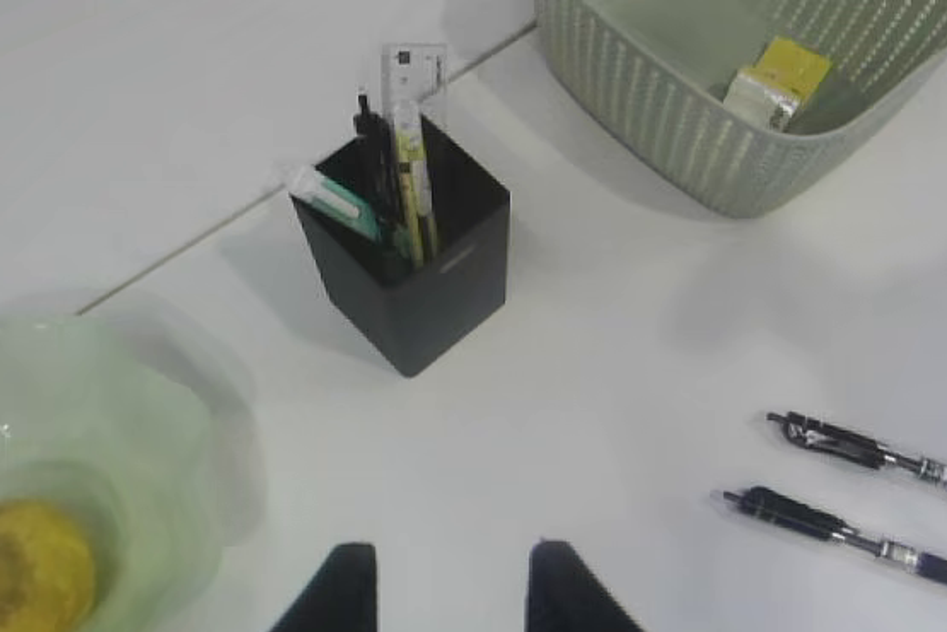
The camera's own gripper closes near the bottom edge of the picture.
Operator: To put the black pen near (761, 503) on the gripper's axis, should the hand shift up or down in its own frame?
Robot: down
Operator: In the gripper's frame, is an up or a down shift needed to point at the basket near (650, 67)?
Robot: up
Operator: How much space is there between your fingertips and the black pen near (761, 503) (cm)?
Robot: 33.0 cm
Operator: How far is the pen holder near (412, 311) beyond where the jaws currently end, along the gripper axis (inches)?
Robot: 10.8 in
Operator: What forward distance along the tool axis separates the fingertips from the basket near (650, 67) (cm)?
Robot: 34.6 cm
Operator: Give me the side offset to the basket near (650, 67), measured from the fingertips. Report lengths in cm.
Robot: 10.1 cm right
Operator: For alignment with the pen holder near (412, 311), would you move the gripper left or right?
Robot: left
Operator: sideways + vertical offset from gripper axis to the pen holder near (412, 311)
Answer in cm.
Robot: 1.6 cm left / 3.7 cm down
